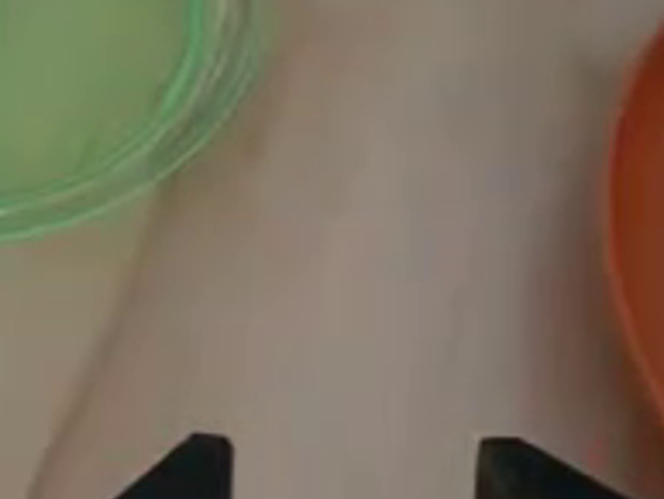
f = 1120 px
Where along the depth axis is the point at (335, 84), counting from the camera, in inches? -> 11.8 in
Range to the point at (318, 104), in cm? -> 29.6 cm
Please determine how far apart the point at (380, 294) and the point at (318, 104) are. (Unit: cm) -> 5.6 cm
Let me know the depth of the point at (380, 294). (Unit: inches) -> 10.7 in
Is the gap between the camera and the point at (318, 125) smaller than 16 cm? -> No
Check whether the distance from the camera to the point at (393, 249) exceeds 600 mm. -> No
